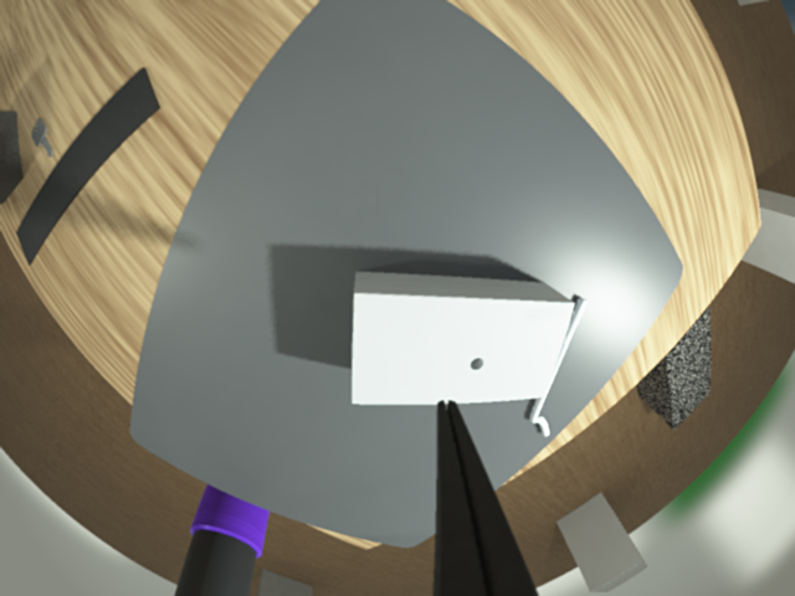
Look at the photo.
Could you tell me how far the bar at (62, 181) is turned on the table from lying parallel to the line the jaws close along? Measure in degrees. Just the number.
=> 24
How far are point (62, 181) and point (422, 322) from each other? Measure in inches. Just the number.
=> 10.6
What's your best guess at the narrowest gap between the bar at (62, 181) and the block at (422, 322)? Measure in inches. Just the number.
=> 6.2
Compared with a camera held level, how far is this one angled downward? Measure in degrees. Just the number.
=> 68
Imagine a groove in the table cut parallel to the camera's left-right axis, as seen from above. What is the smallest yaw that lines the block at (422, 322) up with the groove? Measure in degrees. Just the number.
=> 5
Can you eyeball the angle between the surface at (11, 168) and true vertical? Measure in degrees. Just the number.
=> 0
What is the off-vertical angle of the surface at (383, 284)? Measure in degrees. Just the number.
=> 0
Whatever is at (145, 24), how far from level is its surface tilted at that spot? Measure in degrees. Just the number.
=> 0
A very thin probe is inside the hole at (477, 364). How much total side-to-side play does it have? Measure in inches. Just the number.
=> 0.3
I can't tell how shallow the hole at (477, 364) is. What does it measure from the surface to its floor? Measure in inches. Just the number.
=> 0.3
